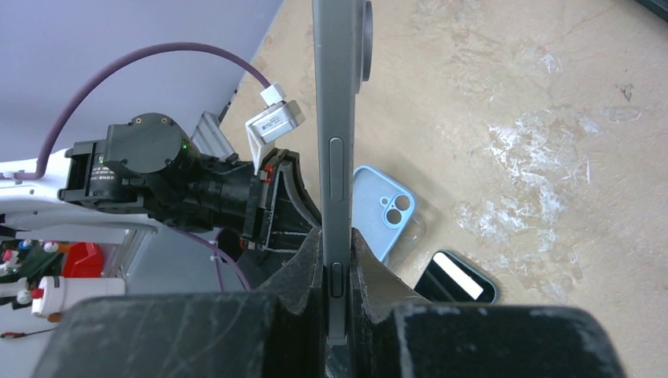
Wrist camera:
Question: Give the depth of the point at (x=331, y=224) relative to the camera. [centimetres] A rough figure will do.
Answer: It's 9 centimetres away.

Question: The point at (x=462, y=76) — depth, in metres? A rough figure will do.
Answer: It's roughly 0.37 metres from the lens.

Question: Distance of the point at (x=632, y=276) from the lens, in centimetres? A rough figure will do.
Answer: I'd estimate 25 centimetres.

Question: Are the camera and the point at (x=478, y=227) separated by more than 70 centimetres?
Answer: Nope

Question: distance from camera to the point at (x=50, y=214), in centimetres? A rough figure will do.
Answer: I'd estimate 44 centimetres.

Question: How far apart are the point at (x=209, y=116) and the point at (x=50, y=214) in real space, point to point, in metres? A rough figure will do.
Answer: I get 0.36 metres.

